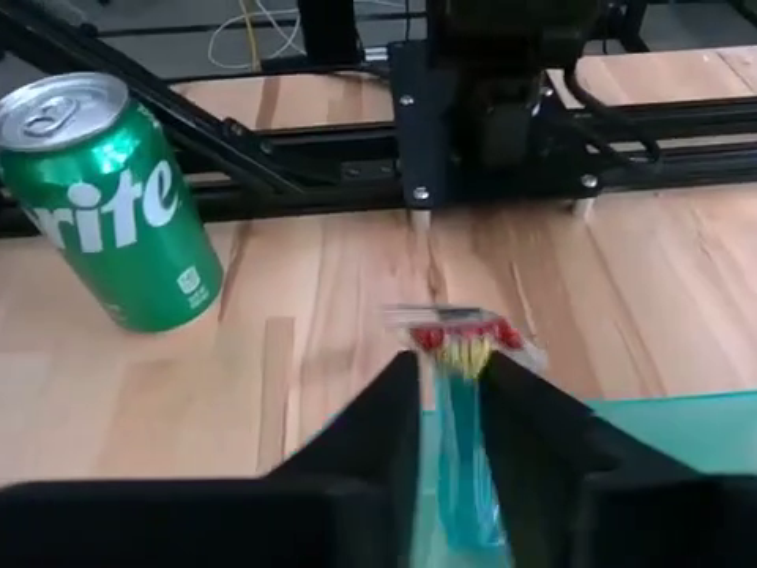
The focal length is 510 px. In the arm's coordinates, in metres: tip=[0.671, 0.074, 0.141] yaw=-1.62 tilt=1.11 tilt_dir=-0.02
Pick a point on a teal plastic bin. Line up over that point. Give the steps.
Teal plastic bin: pixel (713, 450)
Spot straight below the gripper: (447, 543)
Offset right in the image ≈ 0.099 m
Offset up in the image ≈ 0.022 m
Image right, in the arm's axes = (cos(yaw), sin(yaw)) = (cos(-1.62), sin(-1.62)) = (-0.049, -0.999)
Image up, in the arm's axes = (-sin(yaw), cos(yaw)) = (0.999, -0.049)
Move = offset right · image right + offset up · image up = 0.099 · (-0.049, -0.999) + 0.022 · (0.999, -0.049) = (0.017, -0.100) m
New position = tip + move = (0.671, 0.074) + (0.017, -0.100) = (0.688, -0.026) m
Distance to move = √(0.017² + (-0.100)²) = 0.101 m
Lined up to begin with (within 0.02 m)? 0.101 ≥ 0.02, so no
